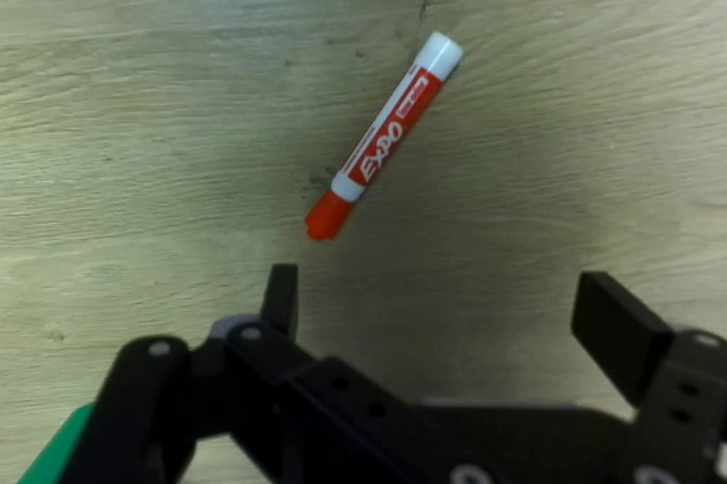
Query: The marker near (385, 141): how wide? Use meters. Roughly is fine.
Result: Around 0.02 m.
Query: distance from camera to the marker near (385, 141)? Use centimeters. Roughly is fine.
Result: Around 27 cm.
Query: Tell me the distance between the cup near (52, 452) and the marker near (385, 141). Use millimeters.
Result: Around 248 mm.
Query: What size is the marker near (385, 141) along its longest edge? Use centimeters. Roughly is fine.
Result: Around 12 cm.
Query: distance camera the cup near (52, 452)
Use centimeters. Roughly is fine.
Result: Around 29 cm.
